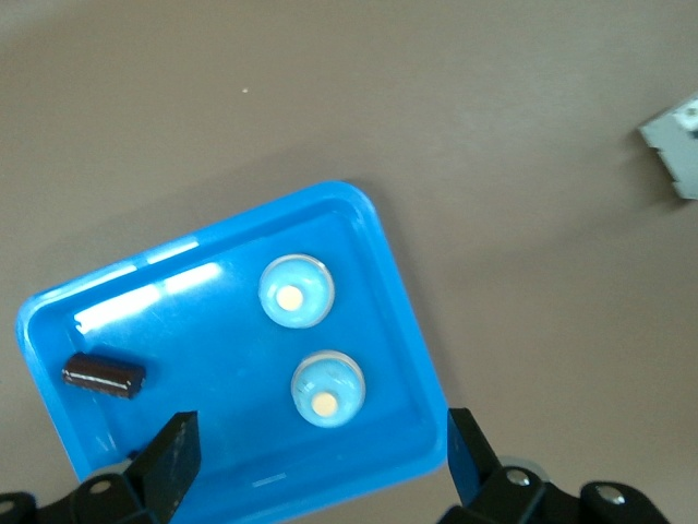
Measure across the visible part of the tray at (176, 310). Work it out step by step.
Real span ≈ 32.2 cm
Edges: (63, 444), (412, 313)
Span in pixels = √((412 − 63)² + (444 − 313)²) = 373 px
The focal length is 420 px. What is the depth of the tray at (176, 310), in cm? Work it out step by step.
Depth = focal length × real span / span in pixels = 420 × 32.2 / 373 = 36.3 cm
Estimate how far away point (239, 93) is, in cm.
36.6
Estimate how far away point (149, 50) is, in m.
0.365
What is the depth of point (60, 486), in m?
0.407
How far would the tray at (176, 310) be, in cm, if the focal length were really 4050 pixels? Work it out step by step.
Depth = focal length × real span / span in pixels = 4050 × 32.2 / 373 = 349.6 cm
